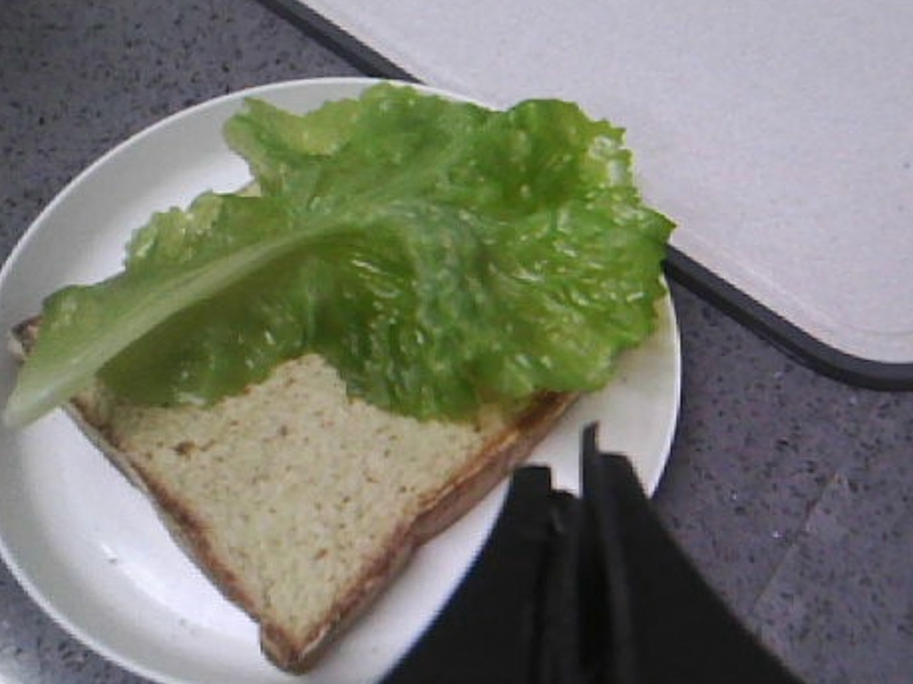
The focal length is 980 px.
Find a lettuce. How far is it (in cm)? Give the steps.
Pixel: (464, 253)
Endpoints: (127, 255), (666, 246)
Apparent span = √((666 - 127)² + (255 - 246)²) = 539 px
True span ≈ 13.9 cm
Distance from the camera = focal length × true span / apparent span = 980 × 13.9 / 539 = 25.3 cm
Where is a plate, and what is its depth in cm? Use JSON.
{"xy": [78, 535], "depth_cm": 24.3}
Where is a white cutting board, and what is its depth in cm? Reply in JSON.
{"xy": [862, 64], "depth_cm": 35.7}
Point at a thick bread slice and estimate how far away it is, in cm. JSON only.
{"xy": [295, 490], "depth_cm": 23.5}
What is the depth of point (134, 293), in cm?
23.4
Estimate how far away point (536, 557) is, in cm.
8.9
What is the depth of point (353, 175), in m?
0.27
